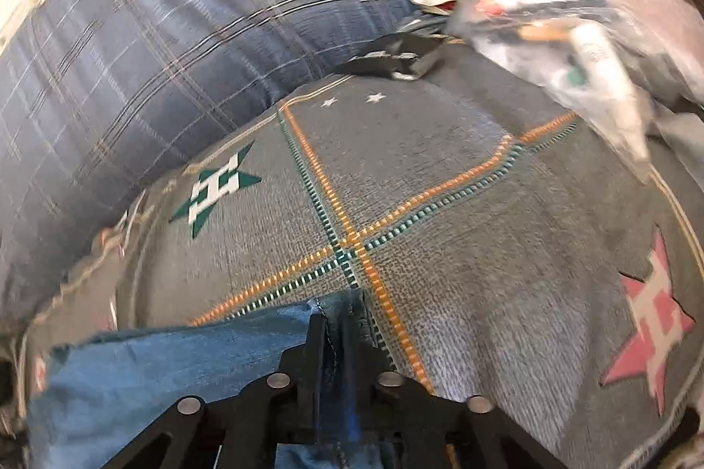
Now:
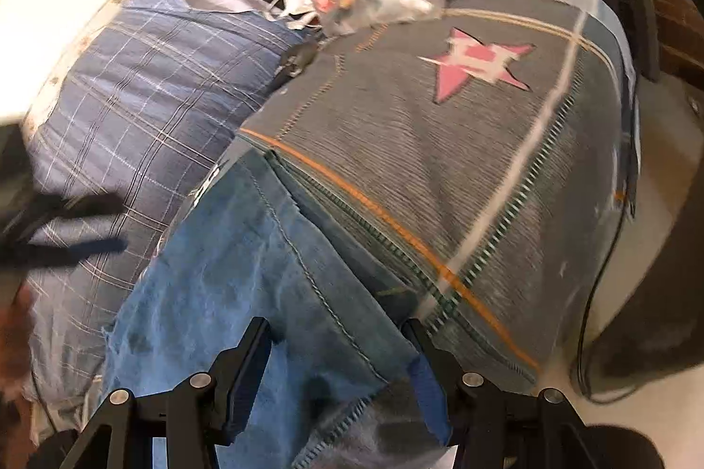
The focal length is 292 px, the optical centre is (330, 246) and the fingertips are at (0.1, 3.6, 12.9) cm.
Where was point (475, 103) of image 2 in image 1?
[625, 409]
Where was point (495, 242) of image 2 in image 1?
out of view
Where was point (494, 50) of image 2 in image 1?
[674, 315]
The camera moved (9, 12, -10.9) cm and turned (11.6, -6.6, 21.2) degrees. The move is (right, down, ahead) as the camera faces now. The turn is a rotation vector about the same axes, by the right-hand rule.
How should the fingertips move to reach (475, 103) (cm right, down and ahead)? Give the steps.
Match in image 1: (625, 409)
Lens distortion: too large to triangulate
Estimated depth: about 14.6 cm
Right of the camera: about 8.8 cm
Down from the camera: about -8.7 cm
Offset = (right, down, depth) - fingertips = (8.8, -8.7, 14.6) - (0.1, 3.6, 12.9) = (8.7, -12.3, 1.7) cm
Would the fingertips close on that exact spot? no
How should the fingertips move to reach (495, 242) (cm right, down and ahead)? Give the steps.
Match in image 1: out of view, so can't triangulate
Estimated depth: about 12.0 cm
Right of the camera: about 7.6 cm
Down from the camera: about -0.2 cm
Offset = (right, down, depth) - fingertips = (7.6, -0.2, 12.0) - (0.1, 3.6, 12.9) = (7.5, -3.8, -0.9) cm
Would the fingertips close on that exact spot? no
